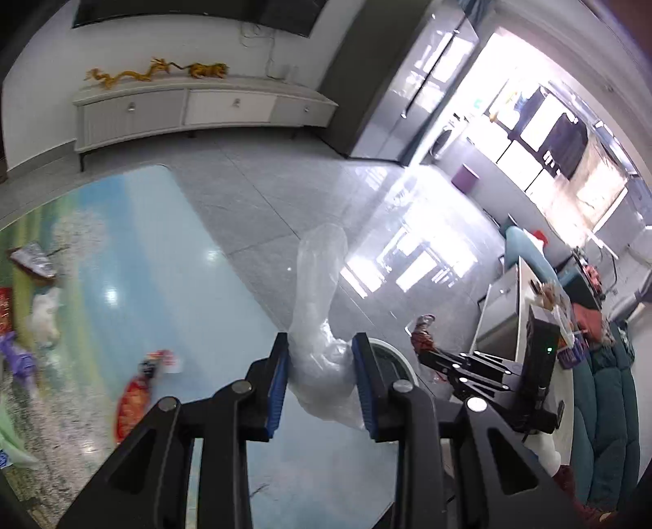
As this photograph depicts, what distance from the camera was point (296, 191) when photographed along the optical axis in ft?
4.233

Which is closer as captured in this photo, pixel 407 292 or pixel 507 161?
pixel 407 292

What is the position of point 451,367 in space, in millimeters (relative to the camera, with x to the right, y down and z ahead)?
(136, 99, 226)

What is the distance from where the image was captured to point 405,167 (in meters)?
2.470

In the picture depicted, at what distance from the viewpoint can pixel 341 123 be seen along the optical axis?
1.739 m

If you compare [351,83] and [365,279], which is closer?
[365,279]

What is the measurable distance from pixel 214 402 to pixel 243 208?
1084 millimetres

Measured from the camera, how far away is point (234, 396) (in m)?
0.069

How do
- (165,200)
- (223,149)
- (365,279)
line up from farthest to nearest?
(223,149), (365,279), (165,200)

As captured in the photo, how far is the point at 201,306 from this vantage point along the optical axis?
0.807 feet

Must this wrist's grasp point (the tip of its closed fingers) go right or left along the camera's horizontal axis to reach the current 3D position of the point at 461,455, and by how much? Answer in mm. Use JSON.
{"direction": "right", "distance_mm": 42}

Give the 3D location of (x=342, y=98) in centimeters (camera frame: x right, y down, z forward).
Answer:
(15.6, -140.7, 163.7)

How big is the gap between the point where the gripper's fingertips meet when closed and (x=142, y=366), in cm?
16.2

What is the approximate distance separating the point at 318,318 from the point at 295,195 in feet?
4.044

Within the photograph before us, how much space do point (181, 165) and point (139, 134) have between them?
33.3 cm

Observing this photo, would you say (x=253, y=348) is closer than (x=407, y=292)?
Yes

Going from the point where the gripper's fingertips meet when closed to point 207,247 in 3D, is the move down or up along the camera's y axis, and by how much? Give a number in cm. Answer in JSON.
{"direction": "up", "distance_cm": 6.9}

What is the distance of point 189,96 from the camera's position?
0.934 m

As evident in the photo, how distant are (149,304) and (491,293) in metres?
1.515

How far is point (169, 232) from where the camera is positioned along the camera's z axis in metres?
0.280

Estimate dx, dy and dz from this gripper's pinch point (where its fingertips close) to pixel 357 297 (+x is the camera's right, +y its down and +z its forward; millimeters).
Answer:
(143, 60, 869)

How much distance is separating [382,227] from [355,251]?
360 mm

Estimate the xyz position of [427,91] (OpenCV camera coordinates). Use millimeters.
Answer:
(919, -1597, 1612)

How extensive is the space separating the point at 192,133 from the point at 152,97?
1.537 ft

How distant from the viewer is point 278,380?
8.5 cm

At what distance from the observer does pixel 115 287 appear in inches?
8.17

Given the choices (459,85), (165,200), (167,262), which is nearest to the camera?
(167,262)
